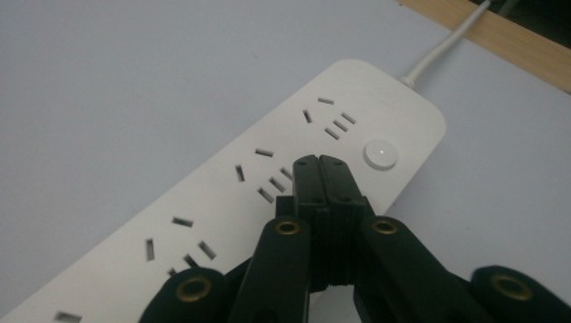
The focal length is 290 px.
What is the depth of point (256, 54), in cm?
20.3
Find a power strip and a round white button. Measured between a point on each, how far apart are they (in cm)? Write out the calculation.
Power strip: at (356, 117), depth ~ 13.8 cm
Round white button: at (381, 156), depth ~ 12.6 cm
Gap in the image plane ~ 2.0 cm
Depth gap = 13.8 - 12.6 = 1.2 cm
Straight-line distance = sqrt(gap in the image plane**2 + depth gap**2) = sqrt(2.0**2 + 1.2**2) = 2.3 cm
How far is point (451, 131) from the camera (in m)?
0.181
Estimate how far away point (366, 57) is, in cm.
21.0
